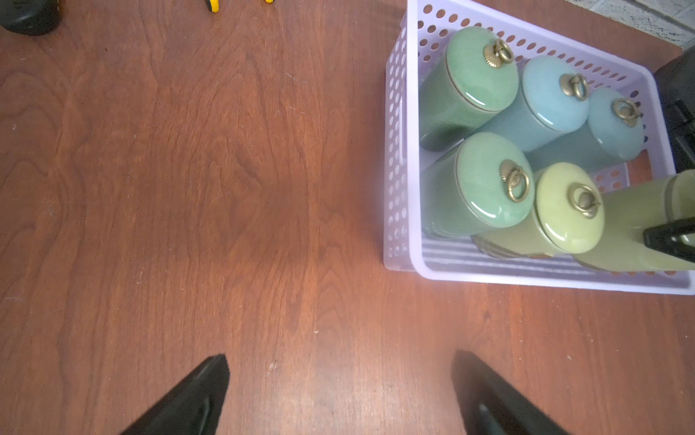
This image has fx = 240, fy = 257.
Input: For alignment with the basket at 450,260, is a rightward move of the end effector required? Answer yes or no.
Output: Yes
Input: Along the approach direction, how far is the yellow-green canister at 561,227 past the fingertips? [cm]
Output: 12.3 cm
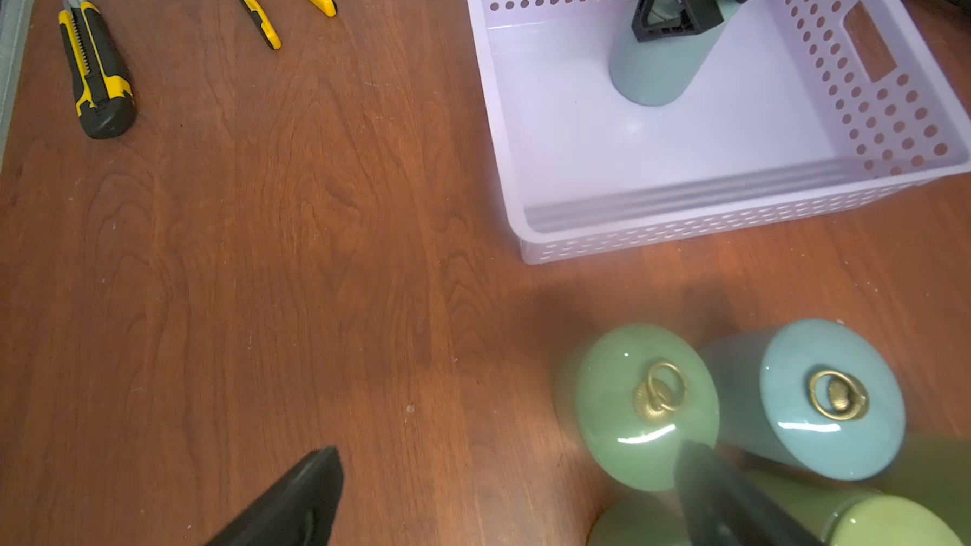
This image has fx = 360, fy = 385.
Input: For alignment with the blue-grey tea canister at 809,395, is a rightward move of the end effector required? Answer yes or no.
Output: Yes
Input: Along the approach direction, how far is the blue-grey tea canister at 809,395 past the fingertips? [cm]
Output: 7.6 cm
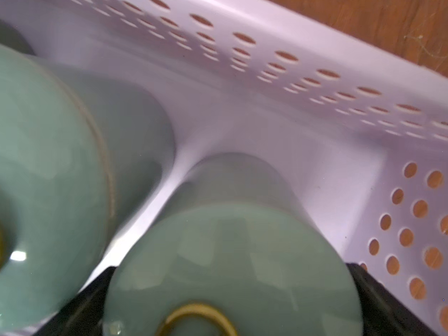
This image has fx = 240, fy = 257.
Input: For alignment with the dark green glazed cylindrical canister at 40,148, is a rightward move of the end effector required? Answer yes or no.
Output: No
